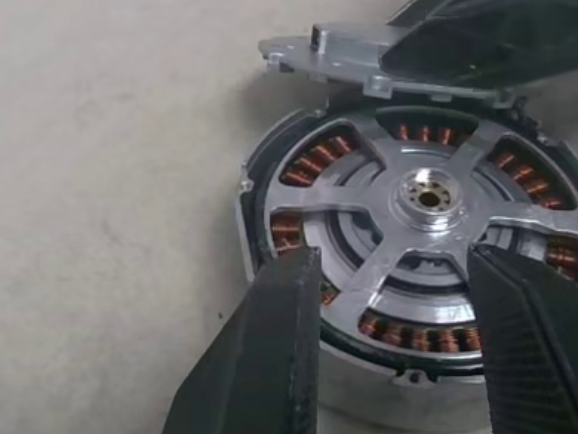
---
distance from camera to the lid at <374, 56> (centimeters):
13.1
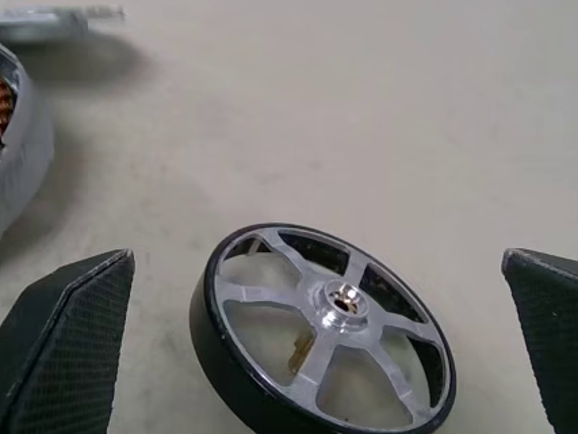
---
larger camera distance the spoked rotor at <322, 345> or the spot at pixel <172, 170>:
spot at pixel <172, 170>
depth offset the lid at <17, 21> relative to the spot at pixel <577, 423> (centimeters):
10.7
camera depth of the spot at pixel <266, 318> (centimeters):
14.7
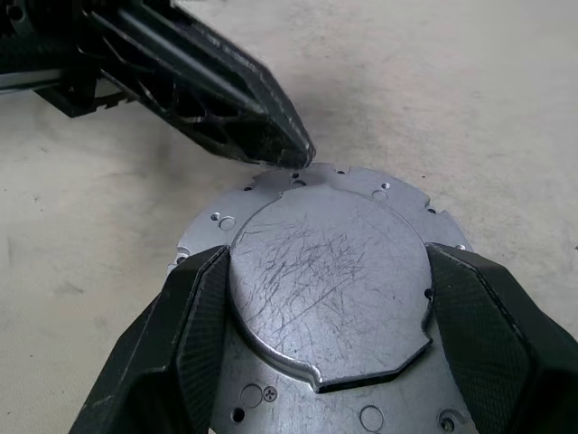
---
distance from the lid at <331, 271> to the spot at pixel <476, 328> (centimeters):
3.6
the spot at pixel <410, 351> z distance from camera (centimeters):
8.2
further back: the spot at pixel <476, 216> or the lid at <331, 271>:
spot at pixel <476, 216>
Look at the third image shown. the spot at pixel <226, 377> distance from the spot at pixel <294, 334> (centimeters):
1.9
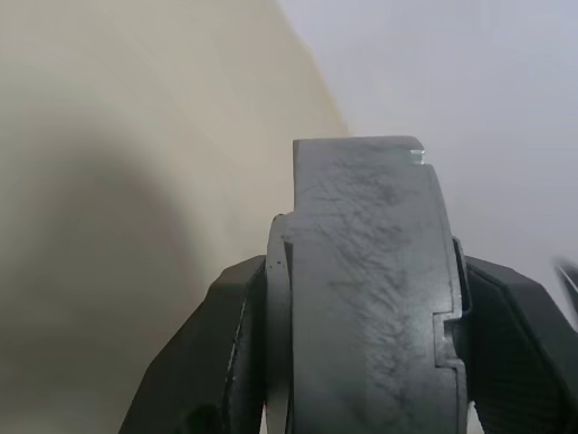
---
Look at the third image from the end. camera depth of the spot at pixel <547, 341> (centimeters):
9.0
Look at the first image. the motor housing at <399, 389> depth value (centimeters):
9.1
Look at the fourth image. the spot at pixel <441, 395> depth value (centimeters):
6.8
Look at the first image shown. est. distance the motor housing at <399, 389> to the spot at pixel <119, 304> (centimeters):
6.2
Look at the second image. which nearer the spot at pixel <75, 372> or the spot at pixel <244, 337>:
spot at pixel <75, 372>
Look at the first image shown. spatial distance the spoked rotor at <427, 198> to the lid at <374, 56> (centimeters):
3.7
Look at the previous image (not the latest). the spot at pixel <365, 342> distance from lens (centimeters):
8.3
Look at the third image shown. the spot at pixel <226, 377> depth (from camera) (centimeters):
8.3
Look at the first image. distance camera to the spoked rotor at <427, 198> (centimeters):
11.5
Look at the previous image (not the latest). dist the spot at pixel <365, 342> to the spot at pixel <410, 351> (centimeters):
1.0
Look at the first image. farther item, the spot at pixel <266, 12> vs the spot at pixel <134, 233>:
spot at pixel <266, 12>
